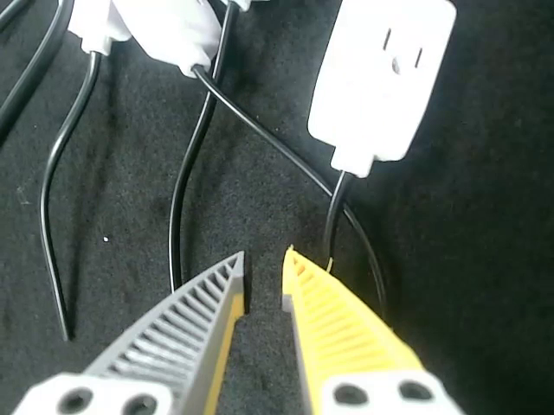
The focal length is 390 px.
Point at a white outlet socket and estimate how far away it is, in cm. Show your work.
Location: (381, 78)
Opposite edges: (322, 62), (429, 97)
Span in the image = √((429 - 322)² + (97 - 62)²) = 113 px
Real span ≈ 3.3 cm
Depth = focal length · real span / span in the image = 390 · 3.3 / 113 = 11.4 cm
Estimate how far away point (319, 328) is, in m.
0.10
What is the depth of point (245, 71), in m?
0.15
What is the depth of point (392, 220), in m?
0.14
